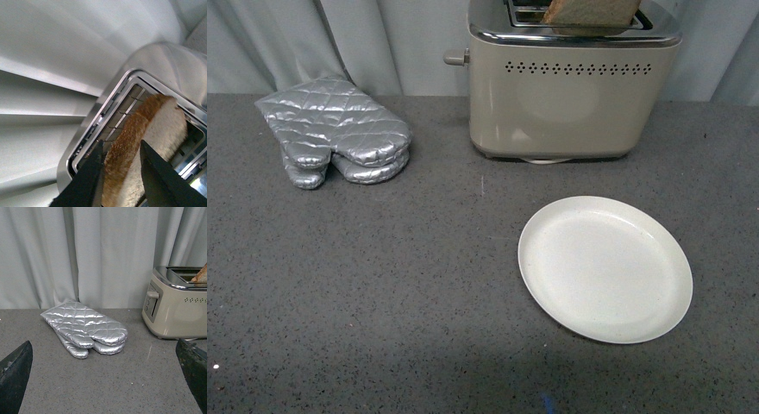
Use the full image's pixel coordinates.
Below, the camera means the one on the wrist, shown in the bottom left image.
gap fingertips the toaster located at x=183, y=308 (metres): 0.44
